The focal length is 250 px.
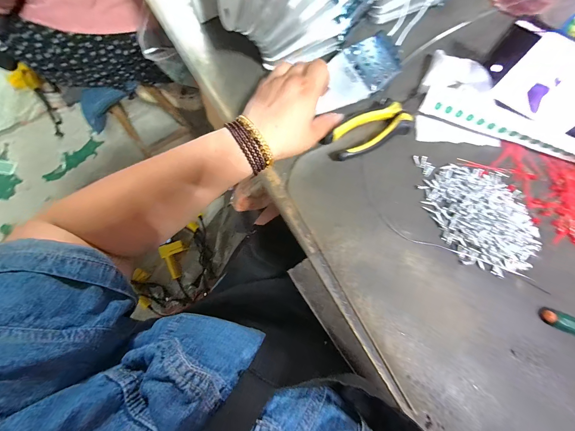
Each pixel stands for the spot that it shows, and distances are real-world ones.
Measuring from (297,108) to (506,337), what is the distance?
0.322 metres

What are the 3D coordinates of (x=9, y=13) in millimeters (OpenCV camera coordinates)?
(-545, -396, 487)

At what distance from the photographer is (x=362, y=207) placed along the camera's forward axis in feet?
0.950

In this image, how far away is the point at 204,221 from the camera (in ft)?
3.443

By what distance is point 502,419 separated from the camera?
9.48 inches

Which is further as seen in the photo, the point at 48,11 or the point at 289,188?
the point at 48,11

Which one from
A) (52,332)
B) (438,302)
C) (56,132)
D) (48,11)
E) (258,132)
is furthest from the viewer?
(56,132)

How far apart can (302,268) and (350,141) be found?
16.7 centimetres

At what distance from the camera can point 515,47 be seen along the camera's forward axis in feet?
0.931

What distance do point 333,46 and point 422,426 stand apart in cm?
44.0

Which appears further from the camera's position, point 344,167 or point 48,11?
point 48,11

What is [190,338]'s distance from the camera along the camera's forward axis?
204 millimetres

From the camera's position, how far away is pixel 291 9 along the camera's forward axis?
0.867ft

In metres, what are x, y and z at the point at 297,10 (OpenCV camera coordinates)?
(0.011, -0.221, 0.268)

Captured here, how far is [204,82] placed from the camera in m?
0.330

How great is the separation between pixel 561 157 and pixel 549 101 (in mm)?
67

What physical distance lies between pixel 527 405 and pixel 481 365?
0.158ft

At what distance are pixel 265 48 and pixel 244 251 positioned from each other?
13.53 inches

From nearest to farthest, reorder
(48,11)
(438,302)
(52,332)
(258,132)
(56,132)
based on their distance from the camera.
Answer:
(52,332) < (258,132) < (438,302) < (48,11) < (56,132)

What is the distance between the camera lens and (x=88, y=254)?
206 mm

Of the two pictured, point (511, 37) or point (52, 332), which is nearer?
point (52, 332)

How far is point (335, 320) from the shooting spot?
0.914 ft

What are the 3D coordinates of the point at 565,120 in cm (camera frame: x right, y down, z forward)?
(33.2, -11.4, 29.6)
